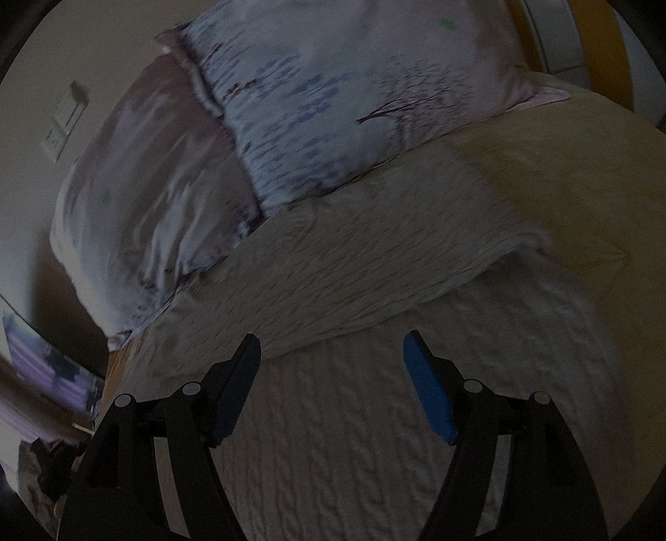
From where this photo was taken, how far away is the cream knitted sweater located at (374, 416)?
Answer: 0.124 m
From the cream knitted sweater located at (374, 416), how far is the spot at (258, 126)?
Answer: 0.304 m
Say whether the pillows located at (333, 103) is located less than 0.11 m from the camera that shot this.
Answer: No
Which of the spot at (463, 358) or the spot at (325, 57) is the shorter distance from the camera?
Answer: The spot at (463, 358)
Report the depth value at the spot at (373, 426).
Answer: 0.120 m
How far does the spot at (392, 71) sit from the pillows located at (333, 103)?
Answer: 0.075 m
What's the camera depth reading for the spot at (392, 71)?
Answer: 0.201 m
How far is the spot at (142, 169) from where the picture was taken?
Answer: 0.267 m
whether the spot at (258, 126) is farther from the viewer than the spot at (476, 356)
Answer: Yes
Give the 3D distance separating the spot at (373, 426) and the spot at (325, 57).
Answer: 0.325 m
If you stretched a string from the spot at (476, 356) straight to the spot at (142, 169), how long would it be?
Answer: 0.420 m
